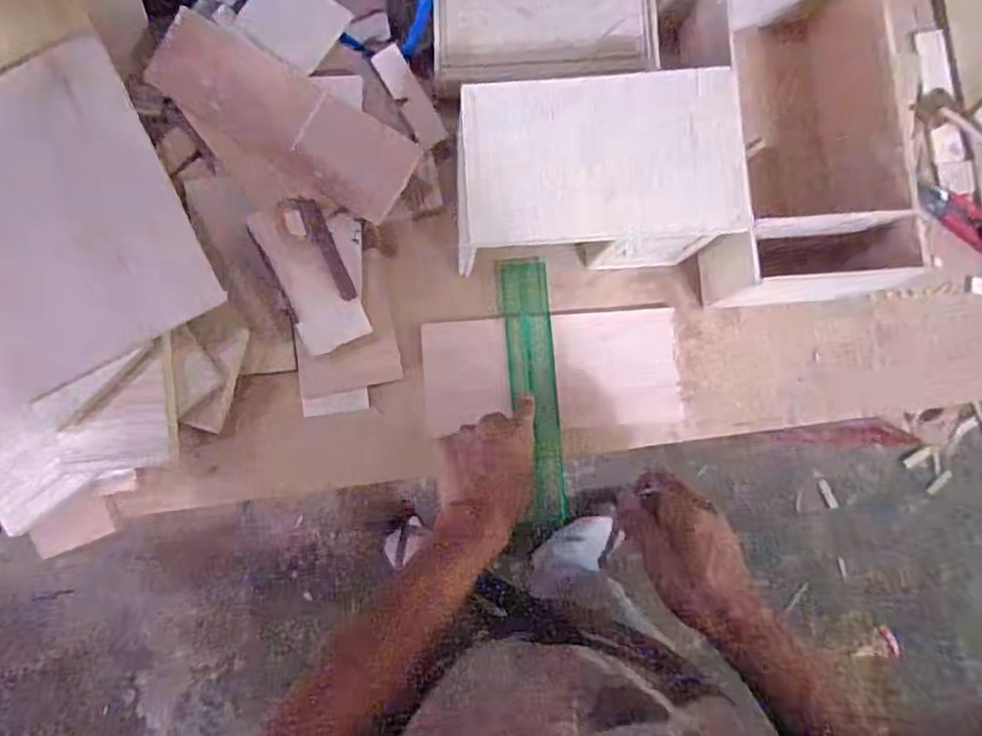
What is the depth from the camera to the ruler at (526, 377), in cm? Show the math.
Edge pixels: (520, 260), (546, 528)
Actual span across the view ≈ 26.5 cm
Span in pixels = √((546 − 520)² + (528 − 260)²) = 269 px
Focal length ≈ 600 px
Distance = focal length × actual span ÷ span in pixels = 600 × 26.5 ÷ 269 = 59.1 cm
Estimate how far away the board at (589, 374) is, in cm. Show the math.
Edge pixels: (424, 381), (678, 365)
Actual span across the view ≈ 25.4 cm
Span in pixels = √((678 − 424)² + (381 − 365)²) = 255 px
Distance = focal length × actual span ÷ span in pixels = 600 × 25.4 ÷ 255 = 59.8 cm
